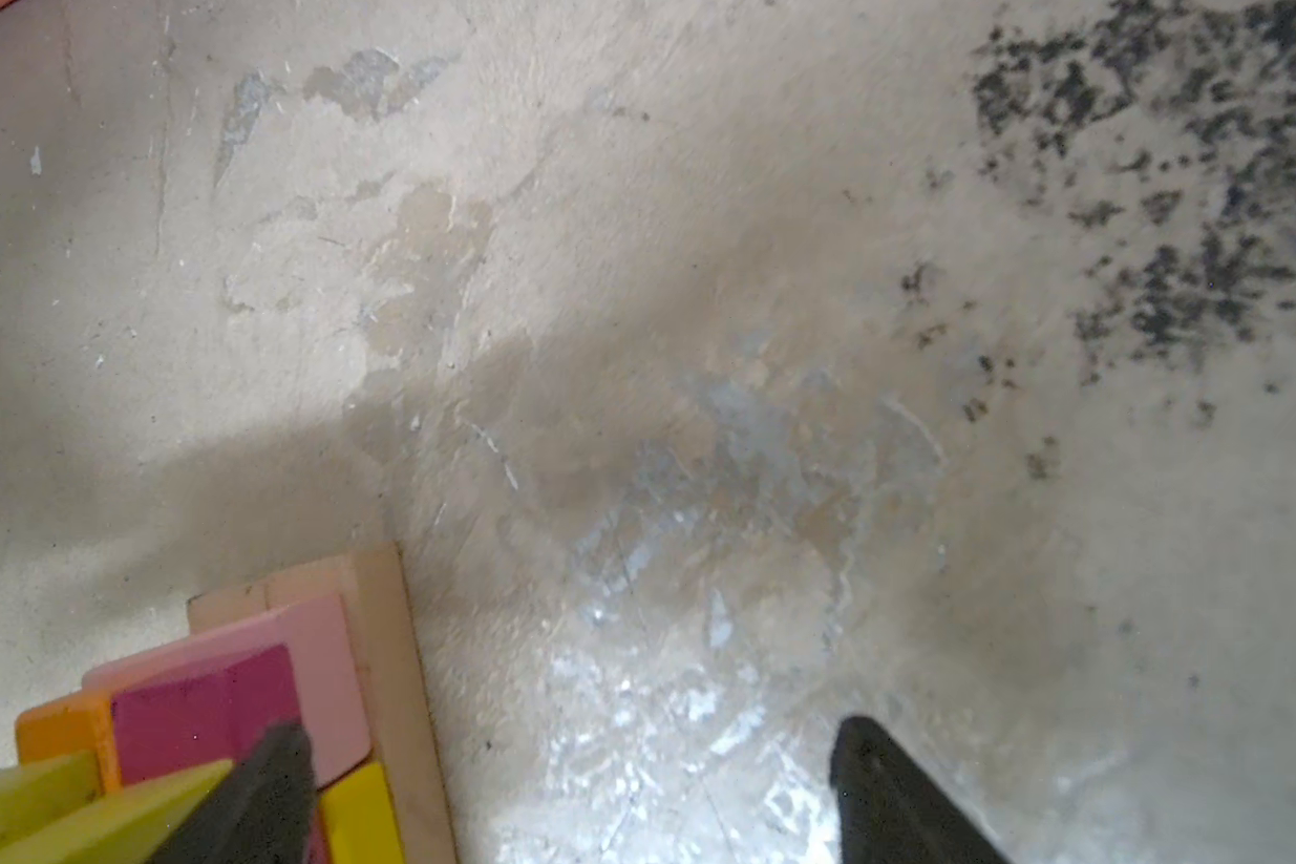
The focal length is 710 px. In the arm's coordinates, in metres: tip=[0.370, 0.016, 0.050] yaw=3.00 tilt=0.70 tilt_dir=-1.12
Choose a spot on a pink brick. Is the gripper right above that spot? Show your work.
Pink brick: pixel (326, 661)
Spot straight below the gripper: (649, 674)
Error right in the picture ≈ -0.055 m
Error up in the picture ≈ 0.001 m
Picture right, in the arm's axes = (cos(yaw), sin(yaw)) = (cos(3.00), sin(3.00)) = (-0.990, 0.141)
Picture up, in the arm's axes = (-sin(yaw), cos(yaw)) = (-0.141, -0.990)
Move = error right * picture right + error up * picture up = -0.055 * (-0.990, 0.141) + 0.001 * (-0.141, -0.990) = (0.054, -0.009) m
Target = tip + move = (0.370, 0.016) + (0.054, -0.009) = (0.424, 0.007) m
Length of the move = sqrt(0.054^2 + (-0.009)^2) = 0.055 m
Lined up (within 0.02 m)? 0.055 >= 0.02, so no
